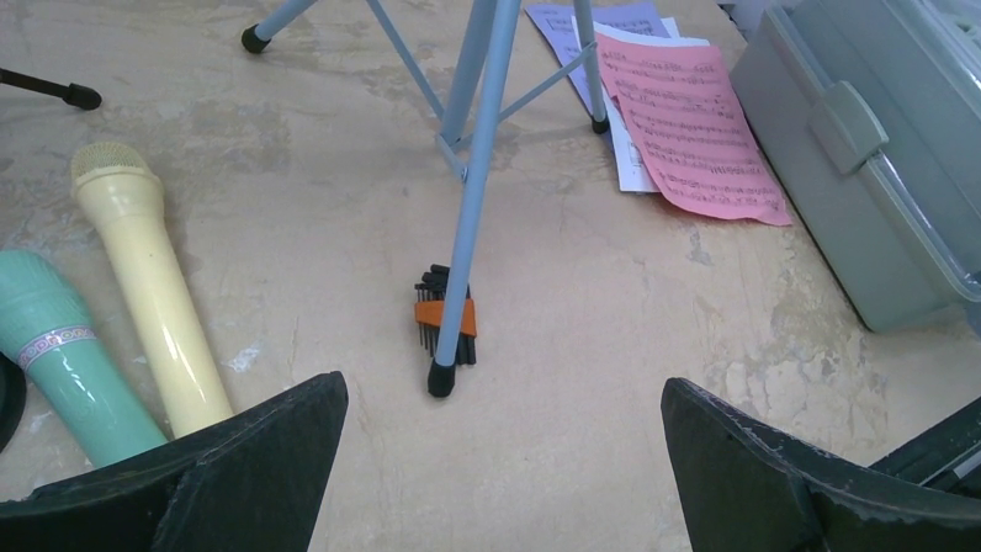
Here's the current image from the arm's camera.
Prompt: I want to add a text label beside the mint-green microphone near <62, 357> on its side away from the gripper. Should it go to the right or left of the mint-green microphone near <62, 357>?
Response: left

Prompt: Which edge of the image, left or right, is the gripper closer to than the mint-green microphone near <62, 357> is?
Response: right

